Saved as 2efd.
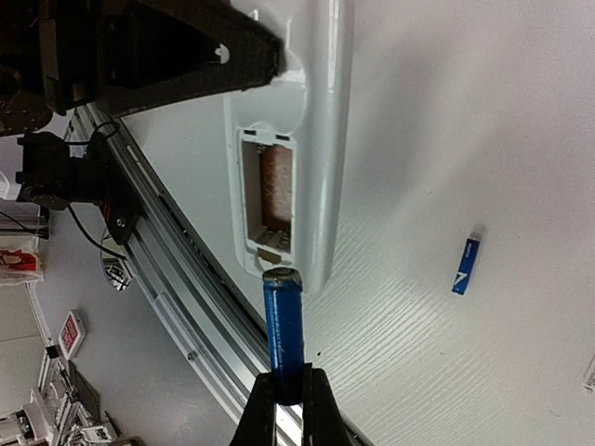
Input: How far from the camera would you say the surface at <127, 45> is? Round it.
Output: 4 inches
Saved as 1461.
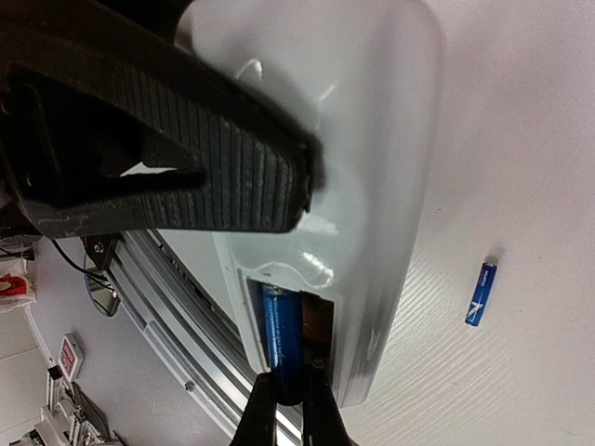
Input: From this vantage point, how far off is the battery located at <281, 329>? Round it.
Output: 3 inches
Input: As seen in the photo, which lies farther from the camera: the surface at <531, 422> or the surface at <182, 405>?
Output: the surface at <182, 405>
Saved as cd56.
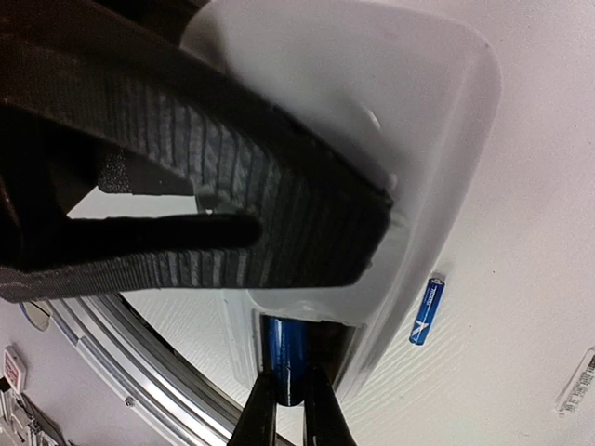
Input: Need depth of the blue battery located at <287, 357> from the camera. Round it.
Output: 3 inches
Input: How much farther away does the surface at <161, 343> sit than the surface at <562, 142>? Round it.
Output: 5 inches
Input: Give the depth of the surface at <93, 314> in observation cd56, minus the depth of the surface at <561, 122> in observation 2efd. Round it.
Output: 3 inches
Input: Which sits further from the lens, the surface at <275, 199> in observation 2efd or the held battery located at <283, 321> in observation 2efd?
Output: the surface at <275, 199> in observation 2efd
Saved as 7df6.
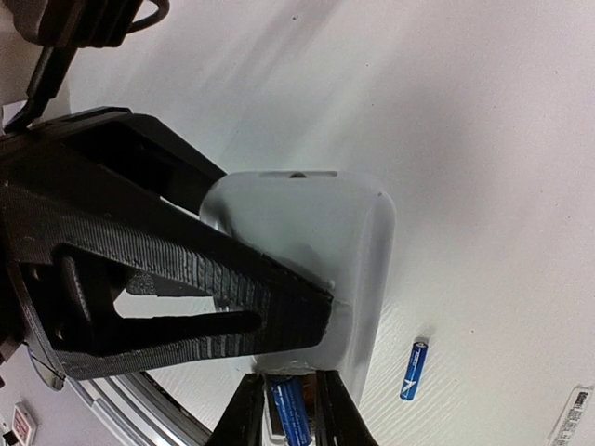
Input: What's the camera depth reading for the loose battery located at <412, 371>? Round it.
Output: 7 inches
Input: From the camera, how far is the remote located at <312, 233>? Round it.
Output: 3 inches
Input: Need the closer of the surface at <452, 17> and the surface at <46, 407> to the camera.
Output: the surface at <452, 17>
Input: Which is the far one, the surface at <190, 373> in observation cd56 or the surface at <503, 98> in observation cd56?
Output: the surface at <190, 373> in observation cd56
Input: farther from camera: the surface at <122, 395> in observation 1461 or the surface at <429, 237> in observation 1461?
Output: the surface at <122, 395> in observation 1461
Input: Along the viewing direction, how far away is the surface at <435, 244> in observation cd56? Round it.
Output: 7 inches
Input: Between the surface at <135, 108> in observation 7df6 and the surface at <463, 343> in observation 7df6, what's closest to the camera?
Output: the surface at <463, 343> in observation 7df6
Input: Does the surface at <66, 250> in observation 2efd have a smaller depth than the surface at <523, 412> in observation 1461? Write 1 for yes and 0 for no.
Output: 0
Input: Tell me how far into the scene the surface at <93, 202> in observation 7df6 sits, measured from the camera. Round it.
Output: 2 inches
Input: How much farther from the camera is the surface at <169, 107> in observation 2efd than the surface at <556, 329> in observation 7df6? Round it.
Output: 9 inches
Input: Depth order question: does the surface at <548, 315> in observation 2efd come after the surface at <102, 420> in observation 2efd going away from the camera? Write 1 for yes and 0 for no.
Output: 0
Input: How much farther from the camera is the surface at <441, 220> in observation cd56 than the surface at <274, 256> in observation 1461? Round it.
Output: 4 inches
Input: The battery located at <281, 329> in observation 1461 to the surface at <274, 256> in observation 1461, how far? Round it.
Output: 1 inch
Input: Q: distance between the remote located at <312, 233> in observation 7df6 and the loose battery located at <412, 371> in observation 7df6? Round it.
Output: 7 inches
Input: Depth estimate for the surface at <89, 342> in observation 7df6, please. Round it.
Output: 3 inches
